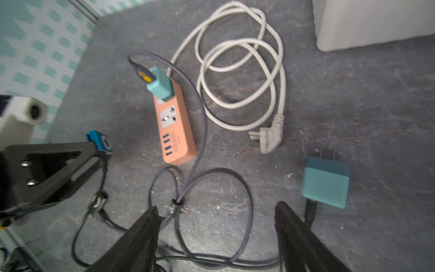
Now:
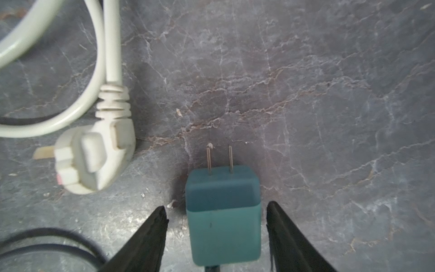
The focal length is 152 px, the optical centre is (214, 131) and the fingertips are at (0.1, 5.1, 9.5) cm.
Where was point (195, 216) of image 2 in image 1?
[310, 171]
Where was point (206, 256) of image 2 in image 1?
[313, 191]
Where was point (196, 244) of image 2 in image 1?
[309, 183]
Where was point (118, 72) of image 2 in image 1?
[282, 110]
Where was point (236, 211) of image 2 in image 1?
[333, 175]
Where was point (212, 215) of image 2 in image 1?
[320, 172]
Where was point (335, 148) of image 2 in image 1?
[412, 171]
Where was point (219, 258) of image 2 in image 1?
[320, 195]
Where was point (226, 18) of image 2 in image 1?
[332, 94]
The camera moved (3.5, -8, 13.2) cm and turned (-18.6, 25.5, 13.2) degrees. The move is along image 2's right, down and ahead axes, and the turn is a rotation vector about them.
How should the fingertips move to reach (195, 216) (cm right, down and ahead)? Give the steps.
Match in image 1: (310, 171)
Lens distortion: small
With the camera's turn undone = (310, 171) rotated by (18.6, -25.5, -13.2) degrees = (232, 106)
Disparity in y = 106 − 216 = -110 px
Pixels from centre = 106 − 131 = -25 px
Depth = (focal length × move down − pixels from centre × move ahead) ÷ disparity = (152 × (-8) − (-25) × 13.2) ÷ (-110) = (-1216 − (-330)) ÷ (-110) = -886 ÷ (-110) = 8.1 cm
Right of the camera ≈ -1.0 cm
Down from the camera ≈ 4.2 cm
Offset = (right, down, depth) − fingertips = (-1.0, 4.2, 8.1) − (0.1, 5.1, 9.5) = (-1.1, -0.9, -1.4) cm
Between the fingers? maybe
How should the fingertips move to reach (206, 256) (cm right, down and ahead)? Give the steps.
Match in image 1: (313, 191)
Lens distortion: small
With the camera's turn undone = (313, 191) rotated by (18.6, -25.5, -13.2) degrees = (235, 121)
Disparity in y = 121 − 256 = -135 px
Pixels from centre = 121 − 131 = -10 px
Depth = (focal length × move down − pixels from centre × move ahead) ÷ disparity = (152 × (-8) − (-10) × 13.2) ÷ (-135) = (-1216 − (-132)) ÷ (-135) = -1084 ÷ (-135) = 8.0 cm
Right of the camera ≈ -0.4 cm
Down from the camera ≈ 6.0 cm
Offset = (right, down, depth) − fingertips = (-0.4, 6.0, 8.0) − (0.1, 5.1, 9.5) = (-0.5, 0.9, -1.5) cm
Between the fingers? yes
